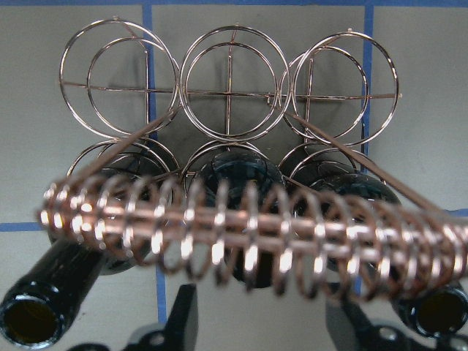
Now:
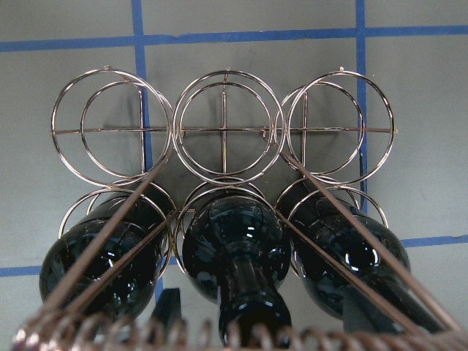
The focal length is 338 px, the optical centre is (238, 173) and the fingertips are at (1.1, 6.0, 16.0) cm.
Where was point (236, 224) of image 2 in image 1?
[240, 175]
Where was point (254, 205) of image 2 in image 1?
[259, 158]
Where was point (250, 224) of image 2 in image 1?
[254, 176]
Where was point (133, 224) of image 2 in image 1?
[137, 176]
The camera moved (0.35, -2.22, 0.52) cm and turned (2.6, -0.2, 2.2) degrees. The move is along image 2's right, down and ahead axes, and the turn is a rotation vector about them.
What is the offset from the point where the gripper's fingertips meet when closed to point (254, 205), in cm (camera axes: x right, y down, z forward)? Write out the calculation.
Same point in image 1: (259, 158)
Lens distortion: small
Without the rotation = (259, 158) rotated by (-2.6, 0.2, -2.2) degrees = (260, 173)
Parallax in y = 173 − 205 = -32 px
Pixels from centre = 173 − 173 = 0 px
Depth = (focal length × move down − pixels from centre × move ahead) / parallax = (338 × (-2.22) − 0 × 0.52) / (-32) = (-750.36 − 0) / (-32) = -750.36 / (-32) = 23.4 cm
Right of the camera = (x − centre x) × depth / focal length = (254 − 238) × 23.4 / 338 = 1.1 cm
Down from the camera = (y − centre y) × depth / focal length = (205 − 173) × 23.4 / 338 = 2.2 cm
From the fingertips = (right, down, depth) − fingertips = (1.1, 2.2, 23.4) − (1.1, 6.0, 16.0) = (0.0, -3.8, 7.4) cm
Between the fingers? no
